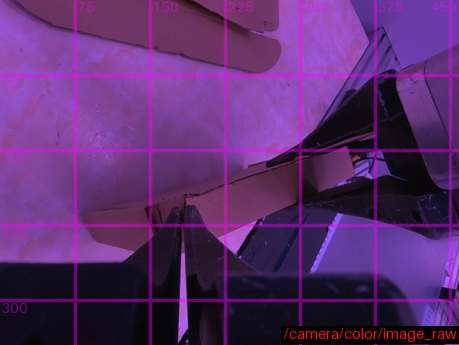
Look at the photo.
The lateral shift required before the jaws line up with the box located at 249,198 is 4.1 centimeters right.
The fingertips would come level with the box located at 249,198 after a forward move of 3.5 centimeters.
